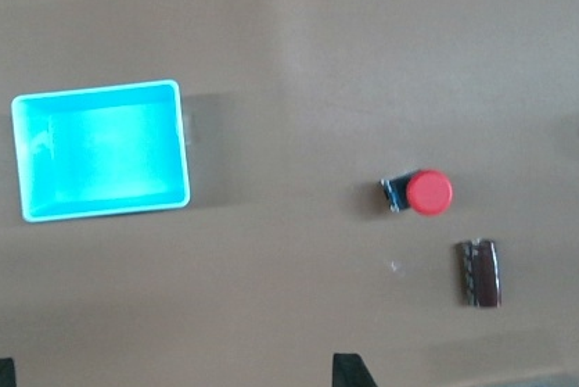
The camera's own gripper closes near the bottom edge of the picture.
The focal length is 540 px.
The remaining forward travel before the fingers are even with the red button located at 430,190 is 28.8cm.
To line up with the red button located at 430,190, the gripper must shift right.
